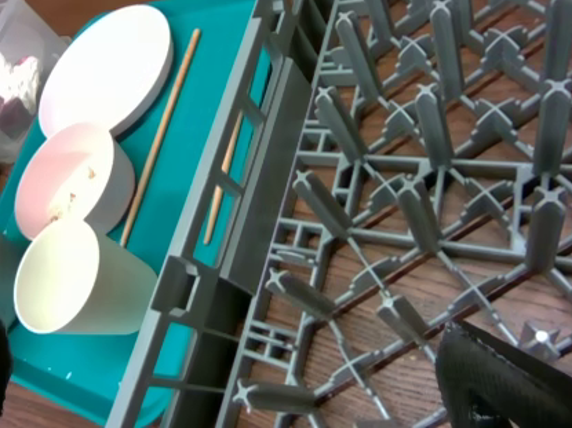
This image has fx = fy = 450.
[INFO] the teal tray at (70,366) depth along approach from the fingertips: 7.6 inches
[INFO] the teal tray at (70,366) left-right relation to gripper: left
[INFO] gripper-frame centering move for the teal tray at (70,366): 4.9 inches to the left, then 8.6 inches down
